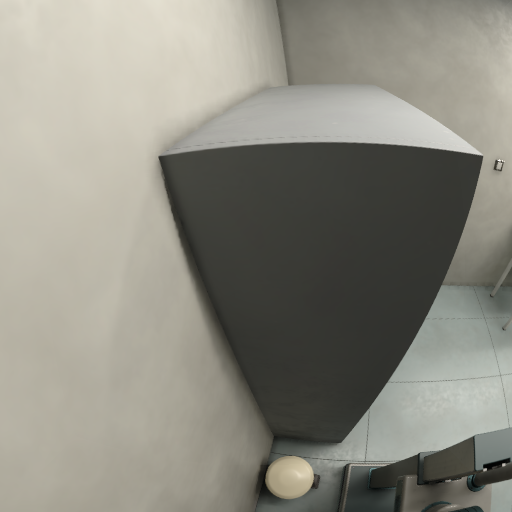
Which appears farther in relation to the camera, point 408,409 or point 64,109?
point 408,409

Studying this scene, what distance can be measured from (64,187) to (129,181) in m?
0.102

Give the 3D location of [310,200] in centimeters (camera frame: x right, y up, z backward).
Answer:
(7.3, 7.5, -34.9)

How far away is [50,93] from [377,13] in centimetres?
177.4

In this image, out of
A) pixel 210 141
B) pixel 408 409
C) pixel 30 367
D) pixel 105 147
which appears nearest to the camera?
pixel 30 367

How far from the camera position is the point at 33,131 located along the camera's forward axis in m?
0.162

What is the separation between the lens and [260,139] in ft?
1.074

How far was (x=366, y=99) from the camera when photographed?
1.782ft

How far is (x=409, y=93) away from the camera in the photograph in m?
1.275

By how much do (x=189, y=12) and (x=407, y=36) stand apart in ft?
4.929

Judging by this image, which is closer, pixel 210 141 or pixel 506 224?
pixel 210 141

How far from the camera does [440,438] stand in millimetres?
1205

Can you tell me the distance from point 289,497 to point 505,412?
173.9 centimetres

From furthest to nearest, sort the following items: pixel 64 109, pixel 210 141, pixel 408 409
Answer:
pixel 408 409, pixel 210 141, pixel 64 109

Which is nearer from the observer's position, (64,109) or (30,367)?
(30,367)

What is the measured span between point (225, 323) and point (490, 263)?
2650 millimetres

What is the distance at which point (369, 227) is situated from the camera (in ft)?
1.156

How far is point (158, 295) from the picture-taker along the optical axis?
1.243 feet

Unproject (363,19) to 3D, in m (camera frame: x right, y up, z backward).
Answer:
(0.637, 1.401, -1.045)

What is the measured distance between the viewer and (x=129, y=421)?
0.295m

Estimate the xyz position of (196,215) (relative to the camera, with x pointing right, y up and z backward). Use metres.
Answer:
(-0.094, 0.064, -0.412)

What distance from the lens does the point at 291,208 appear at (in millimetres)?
364

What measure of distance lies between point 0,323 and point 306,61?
5.931ft
